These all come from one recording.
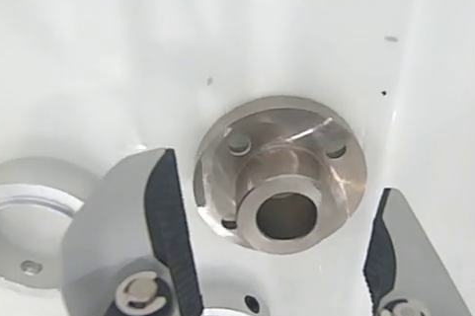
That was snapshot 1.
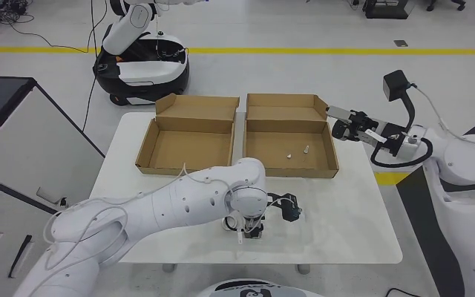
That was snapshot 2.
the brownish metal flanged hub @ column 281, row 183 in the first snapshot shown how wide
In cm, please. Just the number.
5.3
